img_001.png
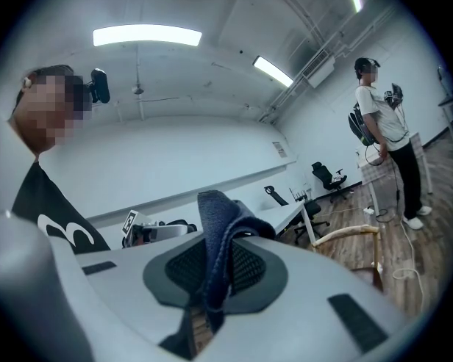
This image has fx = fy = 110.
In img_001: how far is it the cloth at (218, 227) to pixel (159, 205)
~1.60 meters

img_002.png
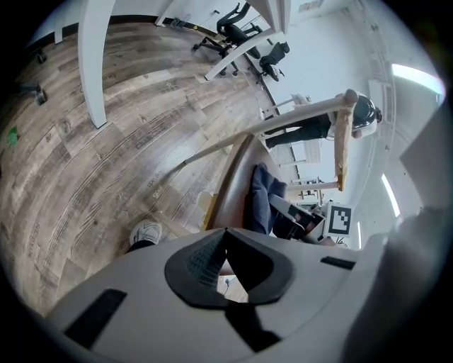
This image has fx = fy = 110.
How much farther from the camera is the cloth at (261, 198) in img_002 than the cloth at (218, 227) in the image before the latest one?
0.11 meters

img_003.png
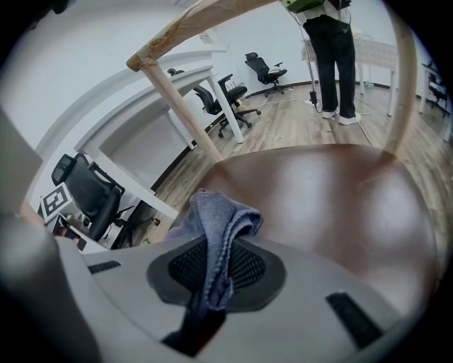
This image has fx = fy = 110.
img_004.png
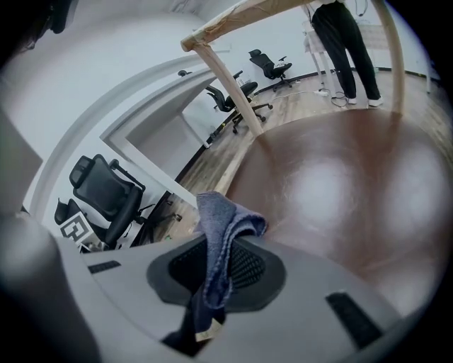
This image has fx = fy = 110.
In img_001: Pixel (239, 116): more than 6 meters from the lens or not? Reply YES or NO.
NO

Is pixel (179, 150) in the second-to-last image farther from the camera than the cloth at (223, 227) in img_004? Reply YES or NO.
YES

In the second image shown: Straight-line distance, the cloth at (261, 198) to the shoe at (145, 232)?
~0.44 meters

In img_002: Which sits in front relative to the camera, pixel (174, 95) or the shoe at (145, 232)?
the shoe at (145, 232)

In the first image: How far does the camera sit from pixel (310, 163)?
~3.04 meters

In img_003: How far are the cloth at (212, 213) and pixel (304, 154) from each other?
~0.15 meters

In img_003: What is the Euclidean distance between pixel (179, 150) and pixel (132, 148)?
~0.66 meters

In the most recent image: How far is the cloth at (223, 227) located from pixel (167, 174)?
~1.48 meters

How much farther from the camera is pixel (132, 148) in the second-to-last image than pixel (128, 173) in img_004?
0.31 meters

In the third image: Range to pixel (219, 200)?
~0.10 meters

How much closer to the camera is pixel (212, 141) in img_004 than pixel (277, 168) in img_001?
1.07 meters

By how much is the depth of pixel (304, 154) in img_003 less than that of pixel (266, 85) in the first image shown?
2.04 meters

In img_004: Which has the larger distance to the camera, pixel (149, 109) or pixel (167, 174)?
pixel (167, 174)

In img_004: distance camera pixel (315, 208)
~0.09 meters

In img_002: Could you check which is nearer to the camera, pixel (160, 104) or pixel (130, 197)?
pixel (130, 197)

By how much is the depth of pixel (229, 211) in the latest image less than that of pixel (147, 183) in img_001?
1.19 meters

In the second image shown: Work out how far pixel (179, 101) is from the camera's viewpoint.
~0.55 meters

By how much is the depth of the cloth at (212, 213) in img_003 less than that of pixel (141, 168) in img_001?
1.21 meters

